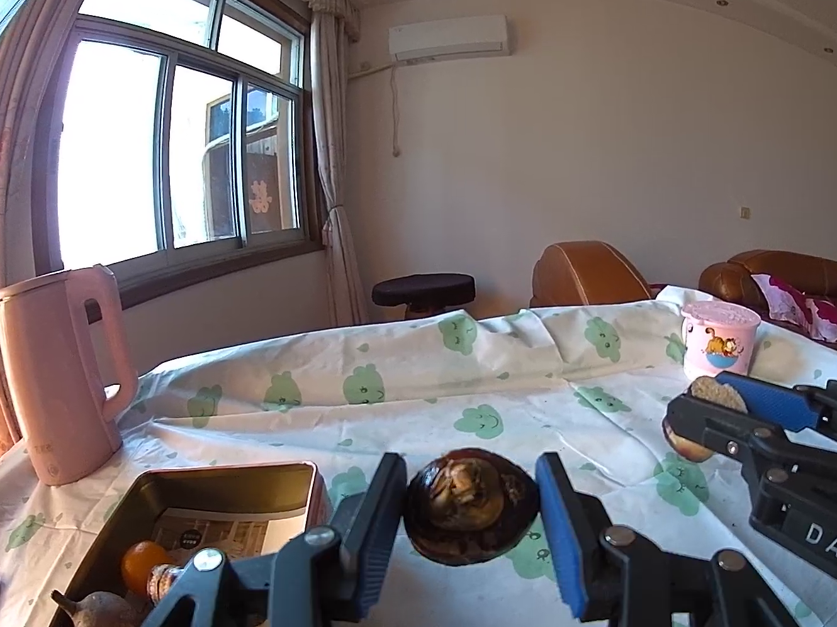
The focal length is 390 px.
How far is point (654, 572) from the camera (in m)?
0.063
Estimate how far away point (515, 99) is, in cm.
204.8
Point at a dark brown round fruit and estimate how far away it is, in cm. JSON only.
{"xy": [472, 517], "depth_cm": 10.0}
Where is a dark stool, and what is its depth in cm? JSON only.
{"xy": [425, 291], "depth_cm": 201.3}
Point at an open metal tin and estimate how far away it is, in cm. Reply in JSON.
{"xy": [230, 480], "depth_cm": 21.5}
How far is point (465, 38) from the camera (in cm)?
181.8
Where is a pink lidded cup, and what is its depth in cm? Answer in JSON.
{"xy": [720, 341], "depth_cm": 36.0}
